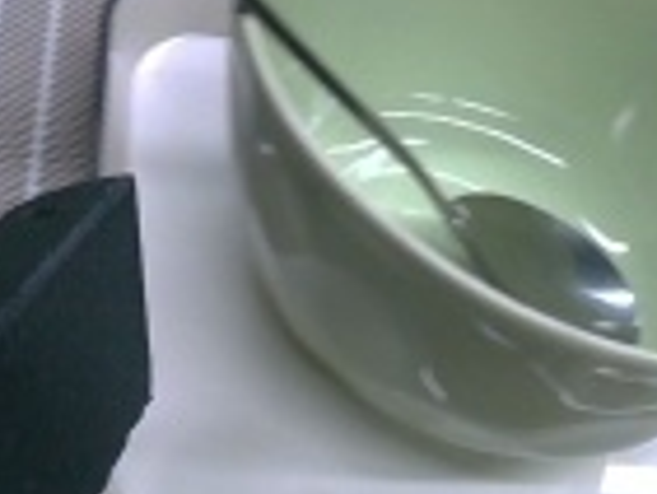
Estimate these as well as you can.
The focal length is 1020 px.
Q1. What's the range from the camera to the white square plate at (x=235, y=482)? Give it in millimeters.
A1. around 177 mm

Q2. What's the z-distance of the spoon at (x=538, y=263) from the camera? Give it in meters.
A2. around 0.195 m

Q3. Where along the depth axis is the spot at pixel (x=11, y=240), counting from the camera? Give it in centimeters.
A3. around 8.3 cm

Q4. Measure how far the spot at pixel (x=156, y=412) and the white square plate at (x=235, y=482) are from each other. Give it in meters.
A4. around 0.018 m

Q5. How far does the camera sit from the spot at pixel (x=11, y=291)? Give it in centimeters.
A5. around 7.4 cm

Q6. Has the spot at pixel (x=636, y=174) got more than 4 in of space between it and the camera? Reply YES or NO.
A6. YES

